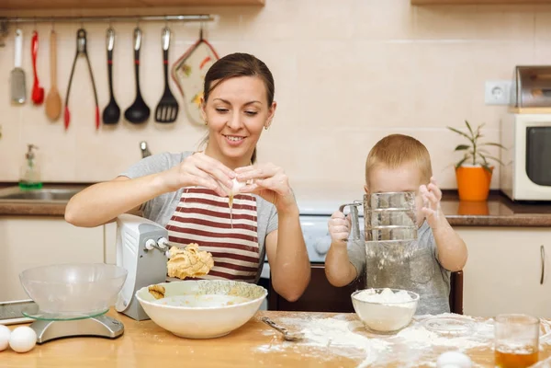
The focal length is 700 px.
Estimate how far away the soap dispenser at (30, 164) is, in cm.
292.4
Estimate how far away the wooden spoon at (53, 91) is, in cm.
294.1
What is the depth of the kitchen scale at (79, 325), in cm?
128.8
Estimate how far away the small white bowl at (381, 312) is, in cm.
129.9
